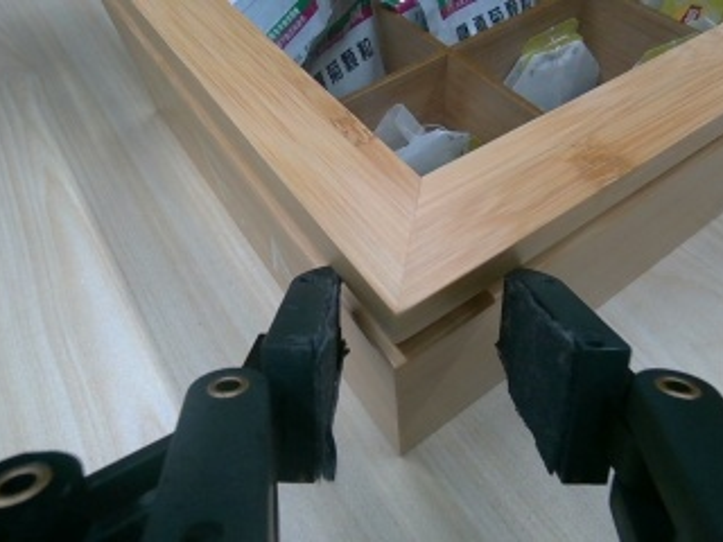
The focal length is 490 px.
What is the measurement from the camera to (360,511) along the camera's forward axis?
6.07 inches

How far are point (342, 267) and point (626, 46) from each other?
0.156 meters

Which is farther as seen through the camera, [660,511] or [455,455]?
[455,455]

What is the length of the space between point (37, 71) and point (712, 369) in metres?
0.389

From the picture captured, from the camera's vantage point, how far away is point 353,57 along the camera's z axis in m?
0.179

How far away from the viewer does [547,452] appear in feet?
0.255

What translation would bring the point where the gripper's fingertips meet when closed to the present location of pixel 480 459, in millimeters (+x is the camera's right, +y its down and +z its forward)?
(26, 55, 47)

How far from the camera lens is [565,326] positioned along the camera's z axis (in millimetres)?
72

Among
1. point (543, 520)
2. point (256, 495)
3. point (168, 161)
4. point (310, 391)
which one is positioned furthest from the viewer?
point (168, 161)

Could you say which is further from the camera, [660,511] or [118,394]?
[118,394]

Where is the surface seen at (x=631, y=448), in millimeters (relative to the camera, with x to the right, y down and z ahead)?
(37, 24, 66)

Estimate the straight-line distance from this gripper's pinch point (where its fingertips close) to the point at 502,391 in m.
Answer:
0.079

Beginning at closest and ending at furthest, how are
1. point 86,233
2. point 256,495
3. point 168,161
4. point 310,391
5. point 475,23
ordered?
point 256,495, point 310,391, point 475,23, point 86,233, point 168,161

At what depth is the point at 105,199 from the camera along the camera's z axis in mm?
241

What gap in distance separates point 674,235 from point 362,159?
145 millimetres

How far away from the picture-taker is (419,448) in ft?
0.536

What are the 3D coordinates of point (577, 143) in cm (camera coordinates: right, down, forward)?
(4.2, -2.5, 9.4)

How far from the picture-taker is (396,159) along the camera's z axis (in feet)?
0.310

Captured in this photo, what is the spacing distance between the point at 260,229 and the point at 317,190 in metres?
0.086

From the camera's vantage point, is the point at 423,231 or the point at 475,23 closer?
the point at 423,231

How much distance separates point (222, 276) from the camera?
0.209 meters

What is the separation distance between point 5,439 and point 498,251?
7.36 inches

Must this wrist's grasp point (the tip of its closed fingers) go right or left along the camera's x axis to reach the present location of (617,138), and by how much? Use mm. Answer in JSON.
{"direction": "right", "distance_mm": 38}

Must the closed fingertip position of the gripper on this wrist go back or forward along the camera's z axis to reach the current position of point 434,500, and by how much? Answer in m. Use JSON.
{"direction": "forward", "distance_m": 0.042}

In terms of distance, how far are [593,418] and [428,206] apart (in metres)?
0.044

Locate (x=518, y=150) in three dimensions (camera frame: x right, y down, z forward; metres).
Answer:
(0.031, -0.024, 0.094)

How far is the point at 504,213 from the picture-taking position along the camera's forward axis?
87mm
